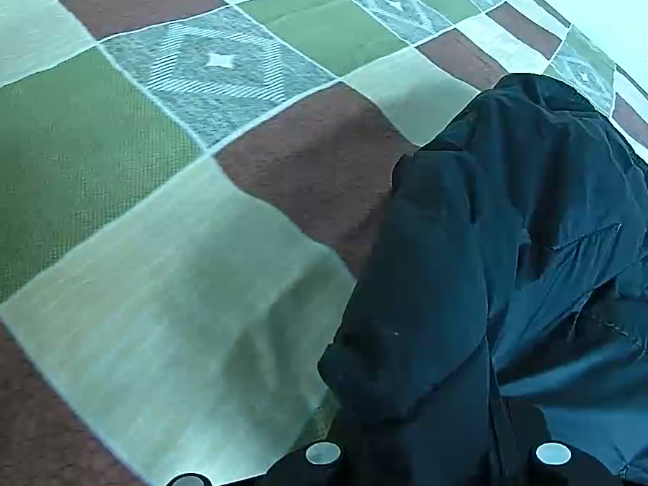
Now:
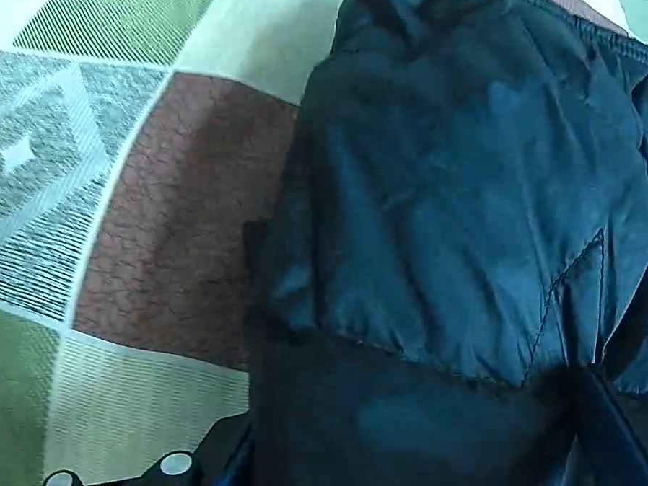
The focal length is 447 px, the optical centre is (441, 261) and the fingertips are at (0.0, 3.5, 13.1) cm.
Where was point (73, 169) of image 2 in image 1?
[257, 87]
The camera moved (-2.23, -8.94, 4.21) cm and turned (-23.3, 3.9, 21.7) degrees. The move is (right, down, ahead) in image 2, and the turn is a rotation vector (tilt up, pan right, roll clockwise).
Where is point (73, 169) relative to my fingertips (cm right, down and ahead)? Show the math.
In image 1: (257, 87)
Lens distortion: significant, but it mostly cancels in the depth
With the camera's turn undone = (257, 87) rotated by (23.3, -3.9, -21.7) degrees = (58, -60)
Parallax in y = -60 - 169 = -229 px
Pixels from centre = -60 - 261 = -321 px
Depth = (focal length × move down - pixels from centre × move ahead) / parallax = (447 × (-8.94) - (-321) × 4.21) / (-229) = (-3996.18 - (-1351.41)) / (-229) = -2644.77 / (-229) = 11.5 cm
Right of the camera ≈ -13.0 cm
Down from the camera ≈ -3.3 cm
From the fingertips = (right, down, depth) - fingertips = (-13.0, -3.3, 11.5) - (0.0, 3.5, 13.1) = (-13.0, -6.8, -1.6) cm
Is that point where the fingertips would close? no
